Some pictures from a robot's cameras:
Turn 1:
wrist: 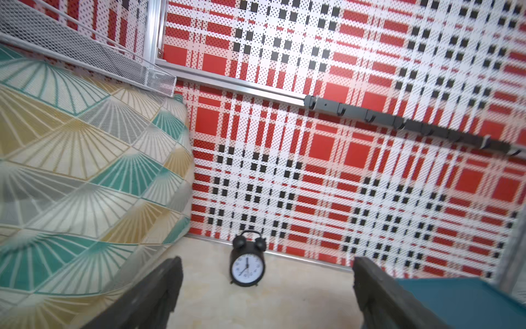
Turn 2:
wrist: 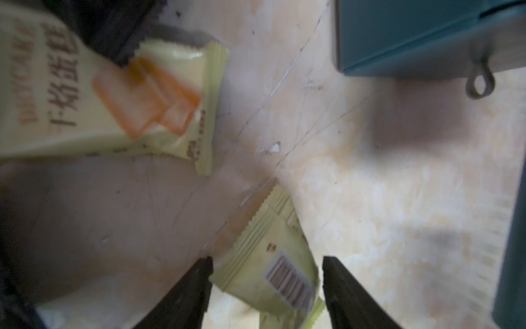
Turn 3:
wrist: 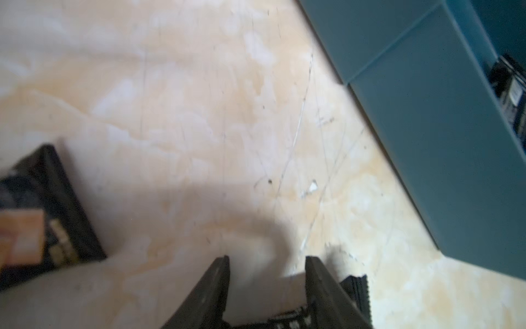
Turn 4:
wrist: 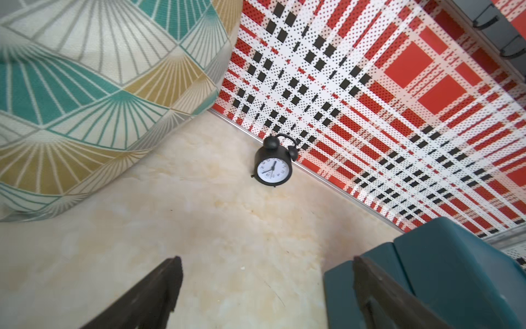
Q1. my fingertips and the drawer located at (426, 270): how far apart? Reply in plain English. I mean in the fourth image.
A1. Around 23.0 centimetres to the drawer located at (426, 270).

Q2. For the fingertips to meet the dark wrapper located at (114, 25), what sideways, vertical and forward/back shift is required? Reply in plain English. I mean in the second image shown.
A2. Roughly 4.5 centimetres to the left, 9.7 centimetres up and 0.3 centimetres forward.

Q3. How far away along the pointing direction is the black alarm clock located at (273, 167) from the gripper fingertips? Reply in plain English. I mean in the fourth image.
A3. It's 30.3 centimetres.

